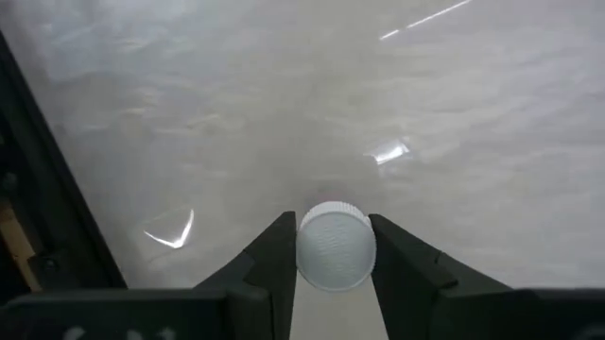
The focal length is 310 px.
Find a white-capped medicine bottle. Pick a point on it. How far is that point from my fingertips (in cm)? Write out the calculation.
Where the fingertips would meet: pixel (333, 226), depth: about 11.0 cm
White-capped medicine bottle: pixel (336, 247), depth: about 10.5 cm
Forward = object depth - fingertip depth = 10.5 - 11.0 = -0.5 cm
Right of the fingertips: about 0.1 cm
Down from the fingertips: about 0.7 cm
Total distance = sqrt(forward^2 + right^2 + down^2) = sqrt((-0.5)^2 + 0.1^2 + 0.7^2) = 0.9 cm
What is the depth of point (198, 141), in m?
0.173
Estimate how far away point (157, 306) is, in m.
0.035
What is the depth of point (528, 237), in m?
0.180
